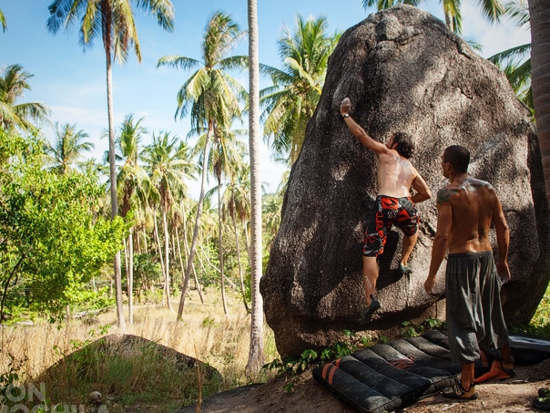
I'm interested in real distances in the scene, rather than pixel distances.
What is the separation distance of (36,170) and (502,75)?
8.39 metres

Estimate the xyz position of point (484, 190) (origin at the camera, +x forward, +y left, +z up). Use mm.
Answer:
(3952, -1821, 142)

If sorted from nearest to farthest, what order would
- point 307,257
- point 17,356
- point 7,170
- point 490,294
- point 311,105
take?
point 490,294 < point 307,257 < point 17,356 < point 7,170 < point 311,105

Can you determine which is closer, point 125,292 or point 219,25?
point 219,25

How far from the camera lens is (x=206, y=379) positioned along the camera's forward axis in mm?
8128

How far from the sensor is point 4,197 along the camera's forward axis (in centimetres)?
850

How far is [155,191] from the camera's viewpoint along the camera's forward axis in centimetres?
2572

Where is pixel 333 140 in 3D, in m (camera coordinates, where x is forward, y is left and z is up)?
(6.18, -0.81, 0.91)

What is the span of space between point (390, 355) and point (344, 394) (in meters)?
0.80

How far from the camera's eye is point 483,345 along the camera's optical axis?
154 inches

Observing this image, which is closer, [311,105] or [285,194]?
[285,194]

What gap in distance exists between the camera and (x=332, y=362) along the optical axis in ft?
16.4

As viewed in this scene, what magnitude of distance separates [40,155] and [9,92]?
74.3 feet

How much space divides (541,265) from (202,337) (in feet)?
26.5

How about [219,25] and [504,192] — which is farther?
[219,25]

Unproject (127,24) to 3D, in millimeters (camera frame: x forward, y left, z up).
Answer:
(16985, 5775, 7105)

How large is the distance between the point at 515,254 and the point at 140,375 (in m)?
6.24

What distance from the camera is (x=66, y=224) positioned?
8.39 metres

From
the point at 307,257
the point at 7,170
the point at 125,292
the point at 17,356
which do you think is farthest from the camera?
the point at 125,292

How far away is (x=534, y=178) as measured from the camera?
655 cm

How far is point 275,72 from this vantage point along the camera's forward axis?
68.1 ft

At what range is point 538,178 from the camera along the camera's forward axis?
21.5 ft

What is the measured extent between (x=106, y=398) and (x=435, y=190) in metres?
5.88
